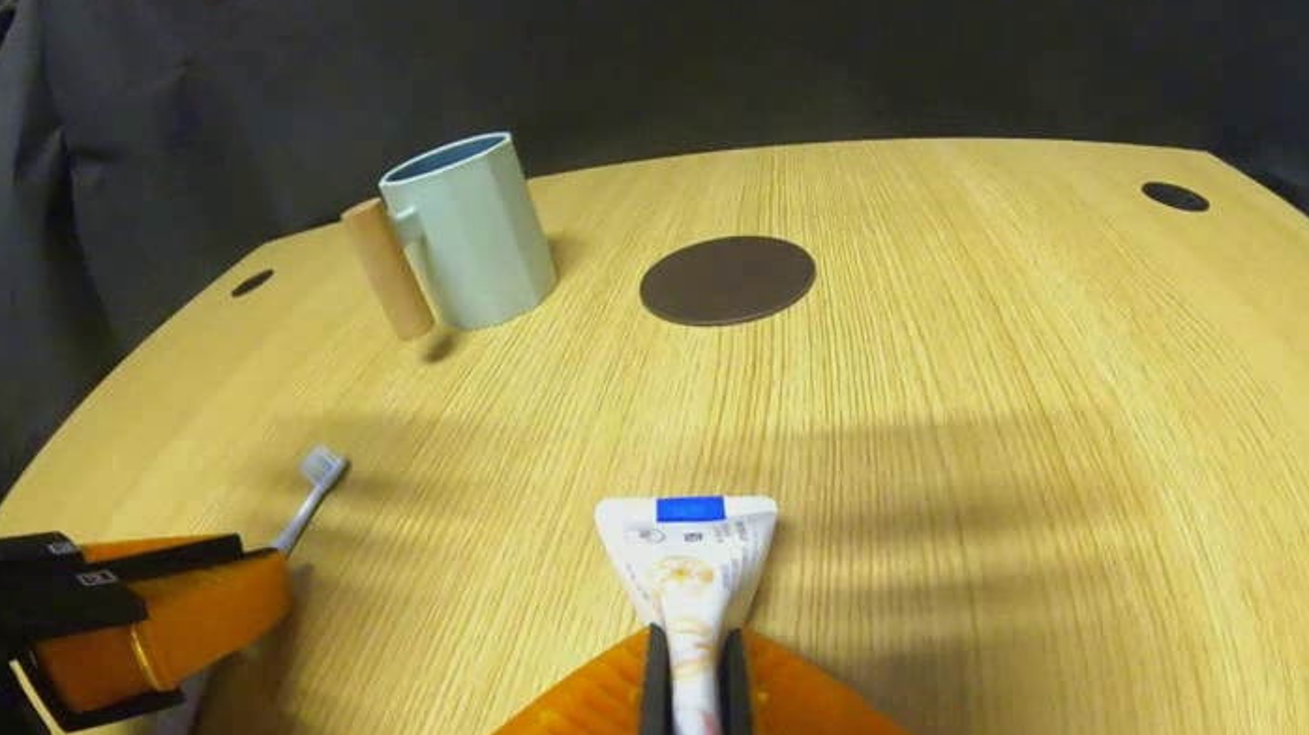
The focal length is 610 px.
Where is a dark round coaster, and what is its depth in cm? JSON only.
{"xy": [736, 278], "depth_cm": 28.7}
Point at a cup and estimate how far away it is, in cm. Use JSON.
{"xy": [445, 231], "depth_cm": 25.6}
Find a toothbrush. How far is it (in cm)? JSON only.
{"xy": [329, 462], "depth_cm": 22.7}
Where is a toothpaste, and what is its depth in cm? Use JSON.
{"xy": [694, 574], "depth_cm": 13.6}
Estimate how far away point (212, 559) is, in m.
0.145
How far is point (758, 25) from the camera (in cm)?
36.8
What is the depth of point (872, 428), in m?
0.197
